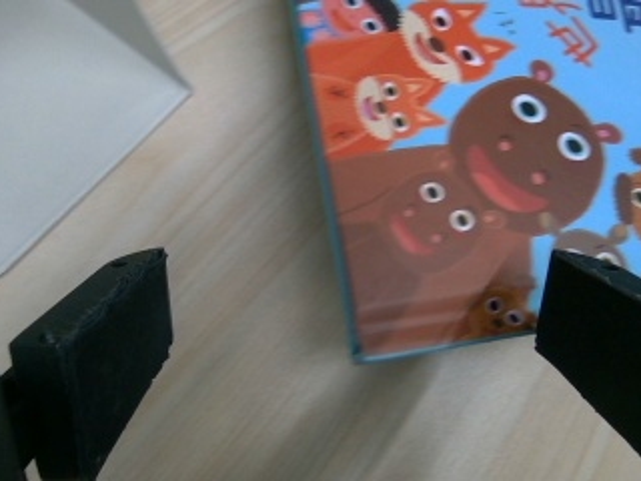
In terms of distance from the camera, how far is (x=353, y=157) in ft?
0.35

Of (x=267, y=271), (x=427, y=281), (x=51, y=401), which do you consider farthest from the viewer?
(x=267, y=271)

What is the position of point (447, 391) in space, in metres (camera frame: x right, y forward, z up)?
(0.037, 0.128, -0.045)

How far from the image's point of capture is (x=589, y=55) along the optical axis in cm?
13.2

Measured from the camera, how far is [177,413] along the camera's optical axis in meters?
0.11

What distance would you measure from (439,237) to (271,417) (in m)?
0.07

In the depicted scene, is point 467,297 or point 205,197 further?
point 205,197

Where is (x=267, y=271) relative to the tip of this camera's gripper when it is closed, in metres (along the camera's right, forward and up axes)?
(-0.024, 0.016, -0.002)

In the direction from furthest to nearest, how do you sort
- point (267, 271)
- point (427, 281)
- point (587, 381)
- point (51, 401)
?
point (267, 271), point (427, 281), point (587, 381), point (51, 401)

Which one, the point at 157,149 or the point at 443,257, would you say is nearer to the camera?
the point at 443,257

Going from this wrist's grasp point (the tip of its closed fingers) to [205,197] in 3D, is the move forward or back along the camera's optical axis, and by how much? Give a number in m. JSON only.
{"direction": "forward", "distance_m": 0.019}

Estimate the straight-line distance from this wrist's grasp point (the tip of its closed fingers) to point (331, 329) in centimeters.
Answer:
2.4

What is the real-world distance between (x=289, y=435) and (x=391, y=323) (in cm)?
4.7

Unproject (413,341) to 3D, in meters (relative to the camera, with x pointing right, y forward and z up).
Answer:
(0.020, 0.095, -0.022)

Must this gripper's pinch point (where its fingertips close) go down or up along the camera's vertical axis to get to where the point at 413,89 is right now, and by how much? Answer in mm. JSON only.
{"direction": "up", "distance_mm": 48}

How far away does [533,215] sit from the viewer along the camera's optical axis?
0.363 ft

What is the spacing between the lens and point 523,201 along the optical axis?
11.2 cm

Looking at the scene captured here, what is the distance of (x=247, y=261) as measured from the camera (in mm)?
129

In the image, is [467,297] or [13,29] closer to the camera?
[467,297]

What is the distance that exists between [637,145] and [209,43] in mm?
138

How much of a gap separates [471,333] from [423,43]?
0.265ft

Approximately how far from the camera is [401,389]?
0.13 m

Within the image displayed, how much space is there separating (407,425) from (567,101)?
10.4 centimetres

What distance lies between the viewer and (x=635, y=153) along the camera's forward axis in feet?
0.40

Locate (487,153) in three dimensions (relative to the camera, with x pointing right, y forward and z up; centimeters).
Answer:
(4.4, 11.4, 2.3)

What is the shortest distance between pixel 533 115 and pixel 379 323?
0.07 metres

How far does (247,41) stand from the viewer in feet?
0.50
